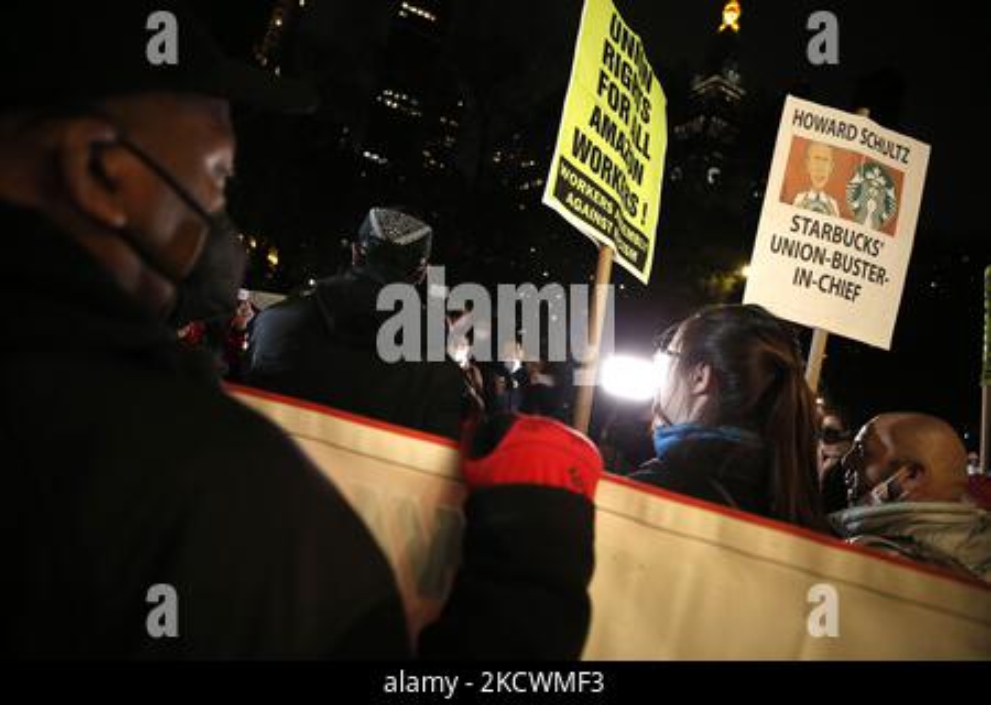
closer: the white protest sign at (837, 223) or pixel (192, 505):
Pixel (192, 505)
depth of pixel (349, 562):
79.0 cm
depth reading for pixel (582, 148):
187.9 cm
pixel (144, 269) depth value:
85.7 cm
